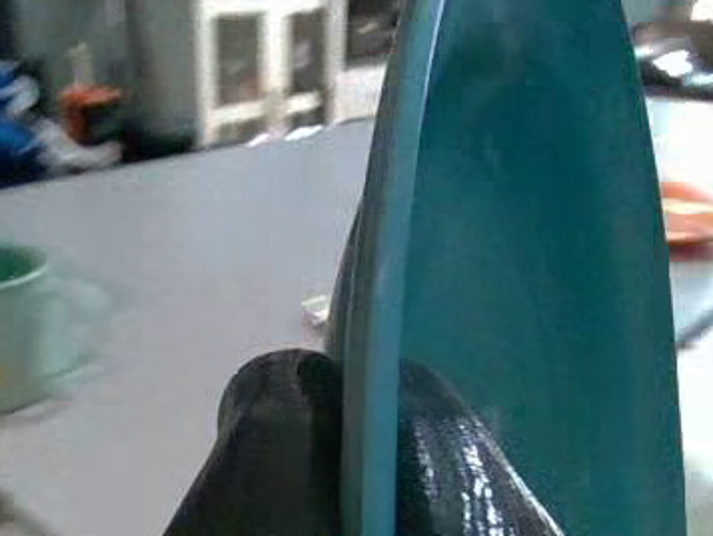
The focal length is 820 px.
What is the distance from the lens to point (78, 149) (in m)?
0.996

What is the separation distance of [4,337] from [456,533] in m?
0.433

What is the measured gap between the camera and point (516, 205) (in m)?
0.186

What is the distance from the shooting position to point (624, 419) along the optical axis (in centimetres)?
21.4

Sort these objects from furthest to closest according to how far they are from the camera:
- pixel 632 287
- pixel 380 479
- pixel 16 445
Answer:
pixel 16 445 > pixel 632 287 > pixel 380 479

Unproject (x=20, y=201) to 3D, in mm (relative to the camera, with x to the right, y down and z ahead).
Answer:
(-362, -72, 849)

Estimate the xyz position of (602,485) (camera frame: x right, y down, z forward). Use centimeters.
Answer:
(6.2, 5.5, 21.0)

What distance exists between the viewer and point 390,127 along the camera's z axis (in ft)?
0.254

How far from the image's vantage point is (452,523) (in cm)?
6.3

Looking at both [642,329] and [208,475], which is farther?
[642,329]

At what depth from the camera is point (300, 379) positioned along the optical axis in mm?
75

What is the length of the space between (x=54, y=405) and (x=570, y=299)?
35.6 cm

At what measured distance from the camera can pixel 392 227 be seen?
7.4cm

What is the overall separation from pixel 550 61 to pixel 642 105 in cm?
3.5

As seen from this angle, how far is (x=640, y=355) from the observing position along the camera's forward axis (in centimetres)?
21.7

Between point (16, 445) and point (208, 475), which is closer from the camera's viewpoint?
point (208, 475)

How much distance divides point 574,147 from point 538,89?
0.070ft

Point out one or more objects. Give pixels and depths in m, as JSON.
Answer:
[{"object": "fork", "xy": [20, 531], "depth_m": 0.363}]
